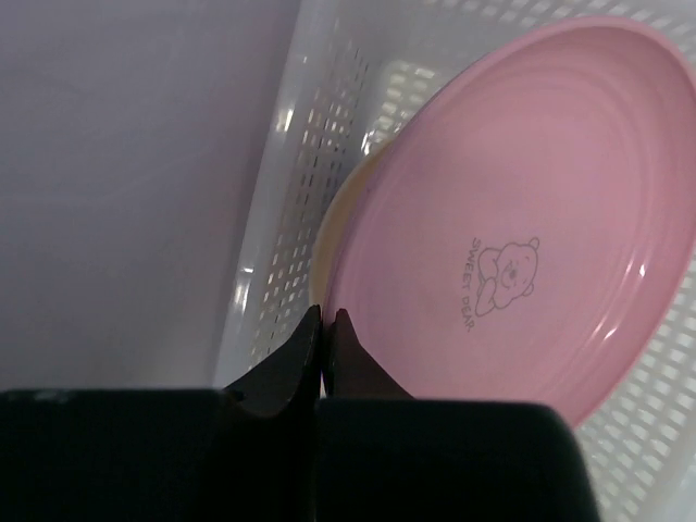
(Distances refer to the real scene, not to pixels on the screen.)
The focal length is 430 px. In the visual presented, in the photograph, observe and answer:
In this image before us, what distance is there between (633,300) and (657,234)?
0.036 metres

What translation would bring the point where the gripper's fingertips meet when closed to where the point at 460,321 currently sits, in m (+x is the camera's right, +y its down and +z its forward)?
(0.055, 0.007, 0.035)

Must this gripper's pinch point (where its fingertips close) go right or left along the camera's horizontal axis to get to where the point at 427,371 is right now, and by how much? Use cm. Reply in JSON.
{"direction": "right", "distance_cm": 4.1}

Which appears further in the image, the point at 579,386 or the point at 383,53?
the point at 383,53

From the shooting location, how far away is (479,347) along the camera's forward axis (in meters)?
0.194

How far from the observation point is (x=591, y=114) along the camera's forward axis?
16.8 cm

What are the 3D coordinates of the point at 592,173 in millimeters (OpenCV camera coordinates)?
(105, -39, 181)

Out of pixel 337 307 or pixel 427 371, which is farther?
pixel 427 371

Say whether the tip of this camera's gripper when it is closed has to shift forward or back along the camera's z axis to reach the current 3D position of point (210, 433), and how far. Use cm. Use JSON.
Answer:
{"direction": "back", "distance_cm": 11.6}

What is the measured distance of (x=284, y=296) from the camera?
9.86 inches

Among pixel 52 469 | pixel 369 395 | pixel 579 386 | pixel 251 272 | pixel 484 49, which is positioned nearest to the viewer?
pixel 52 469

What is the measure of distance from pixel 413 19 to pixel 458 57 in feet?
0.141

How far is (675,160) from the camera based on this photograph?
0.188m

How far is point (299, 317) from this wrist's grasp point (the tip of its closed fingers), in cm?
14.9

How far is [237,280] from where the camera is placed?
0.203 meters

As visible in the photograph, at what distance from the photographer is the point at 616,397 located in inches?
10.73

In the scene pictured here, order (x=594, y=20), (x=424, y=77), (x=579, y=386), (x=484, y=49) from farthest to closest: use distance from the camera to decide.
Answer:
1. (x=424, y=77)
2. (x=484, y=49)
3. (x=579, y=386)
4. (x=594, y=20)

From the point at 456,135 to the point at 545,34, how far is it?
0.137ft

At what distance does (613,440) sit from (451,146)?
23.8 cm

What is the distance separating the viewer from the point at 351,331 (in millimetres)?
117

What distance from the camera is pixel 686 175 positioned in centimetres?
19.1

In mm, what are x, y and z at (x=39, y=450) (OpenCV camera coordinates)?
(-22, 14, 31)

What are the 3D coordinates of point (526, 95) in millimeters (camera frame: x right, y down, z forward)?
(65, -61, 153)

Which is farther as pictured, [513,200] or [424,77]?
[424,77]

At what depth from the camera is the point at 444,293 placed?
0.573 feet

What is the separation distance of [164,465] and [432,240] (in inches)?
5.60

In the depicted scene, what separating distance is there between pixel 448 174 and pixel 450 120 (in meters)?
0.019
